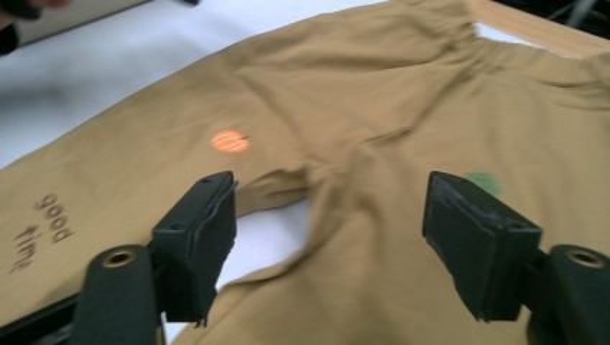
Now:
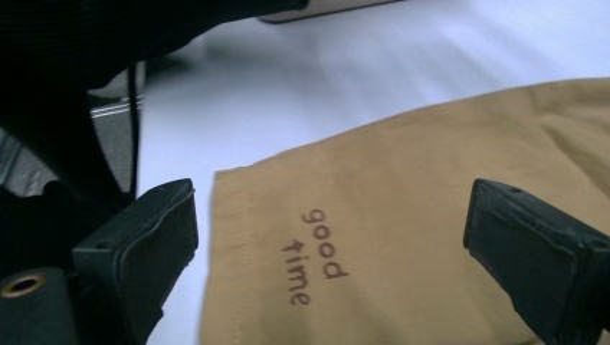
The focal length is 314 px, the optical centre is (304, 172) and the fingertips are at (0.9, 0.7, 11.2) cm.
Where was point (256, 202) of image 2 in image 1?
out of view
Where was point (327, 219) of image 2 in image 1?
[58, 199]
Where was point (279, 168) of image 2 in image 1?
[8, 174]
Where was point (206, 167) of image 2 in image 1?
out of view
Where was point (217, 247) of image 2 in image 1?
out of view
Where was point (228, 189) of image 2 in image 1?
out of view
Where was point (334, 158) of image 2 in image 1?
[68, 150]
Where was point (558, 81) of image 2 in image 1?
[243, 40]
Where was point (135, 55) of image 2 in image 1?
out of view
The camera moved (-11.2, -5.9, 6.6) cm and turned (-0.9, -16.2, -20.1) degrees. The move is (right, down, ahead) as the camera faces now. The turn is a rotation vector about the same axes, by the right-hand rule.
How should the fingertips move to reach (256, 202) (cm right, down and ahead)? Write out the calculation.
Match in image 1: out of view, so can't triangulate
Depth ≈ 19.0 cm
Right of the camera = (x - centre x) * depth / focal length = (256 - 304) * 19.0 / 314 = -2.9 cm
Down from the camera = (y - centre y) * depth / focal length = (202 - 172) * 19.0 / 314 = 1.8 cm
Offset = (right, down, depth) - fingertips = (-2.9, 1.8, 19.0) - (0.9, 0.7, 11.2) = (-3.8, 1.1, 7.8) cm
Is that point where the fingertips would close? no
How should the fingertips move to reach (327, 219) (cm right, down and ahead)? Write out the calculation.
Match in image 1: (58, 199)
Lens distortion: small
With the camera's turn undone = (58, 199) rotated by (0.9, 16.2, 20.1) degrees = (182, 131)
Shift in x = 182 - 327 = -145 px
Pixels from centre = 182 - 304 = -122 px
Depth = (focal length * move right - pixels from centre * move ahead) / shift = (314 * (-11.2) - (-122) * 6.6) / (-145) = (-3516.8 - (-805.2)) / (-145) = -2711.6 / (-145) = 18.7 cm
Right of the camera = (x - centre x) * depth / focal length = (327 - 304) * 18.7 / 314 = 1.4 cm
Down from the camera = (y - centre y) * depth / focal length = (219 - 172) * 18.7 / 314 = 2.8 cm
Offset = (right, down, depth) - fingertips = (1.4, 2.8, 18.7) - (0.9, 0.7, 11.2) = (0.5, 2.1, 7.5) cm
Is that point where the fingertips would close? no
